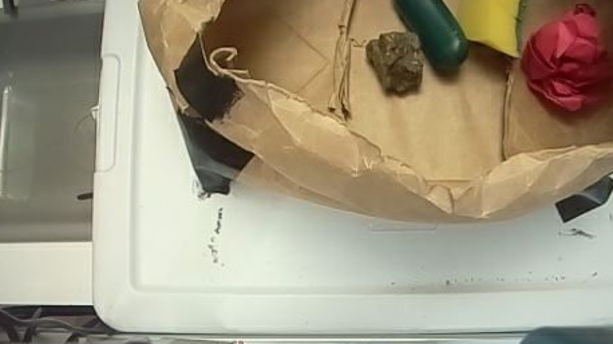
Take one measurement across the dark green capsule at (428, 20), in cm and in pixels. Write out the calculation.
Physical size ≈ 2.4 cm
Edge pixels: (414, 30), (447, 8)
Size in the image = √((447 − 414)² + (30 − 8)²) = 40 px
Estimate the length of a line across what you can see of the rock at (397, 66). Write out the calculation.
Physical size ≈ 3.8 cm
Edge pixels: (389, 32), (404, 92)
Size in the image = √((404 − 389)² + (92 − 32)²) = 62 px
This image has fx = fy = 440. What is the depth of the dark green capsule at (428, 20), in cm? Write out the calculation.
Depth = focal length × physical size / size in the image = 440 × 2.4 / 40 = 26.4 cm
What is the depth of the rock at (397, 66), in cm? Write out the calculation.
Depth = focal length × physical size / size in the image = 440 × 3.8 / 62 = 27.0 cm
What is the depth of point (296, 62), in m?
0.296
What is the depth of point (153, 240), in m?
0.295
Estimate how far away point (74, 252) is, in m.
0.314
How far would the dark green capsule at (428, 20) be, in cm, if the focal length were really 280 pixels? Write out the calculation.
Depth = focal length × physical size / size in the image = 280 × 2.4 / 40 = 16.8 cm
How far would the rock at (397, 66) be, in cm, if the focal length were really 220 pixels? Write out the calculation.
Depth = focal length × physical size / size in the image = 220 × 3.8 / 62 = 13.5 cm
